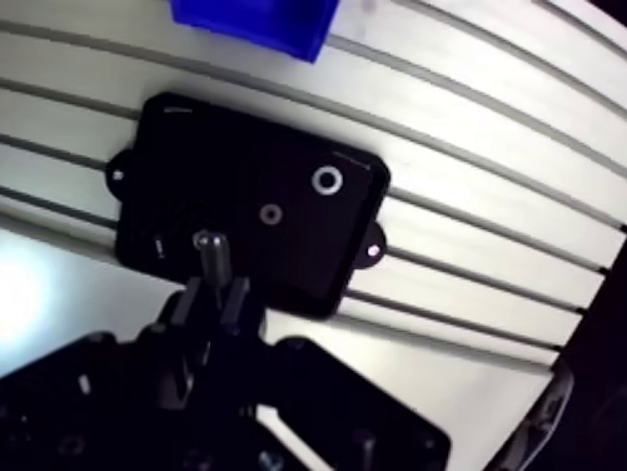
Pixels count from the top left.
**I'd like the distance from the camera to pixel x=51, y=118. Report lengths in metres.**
About 0.354 metres from the camera.

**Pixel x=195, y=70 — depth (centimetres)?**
It's roughly 35.2 centimetres from the lens.

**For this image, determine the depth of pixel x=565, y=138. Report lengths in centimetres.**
Around 38.4 centimetres.

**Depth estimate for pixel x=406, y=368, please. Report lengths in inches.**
The depth is 17.9 inches.

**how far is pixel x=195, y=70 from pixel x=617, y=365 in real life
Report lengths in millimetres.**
That's roughly 2096 millimetres.

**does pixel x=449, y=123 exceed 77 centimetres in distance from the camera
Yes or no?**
No

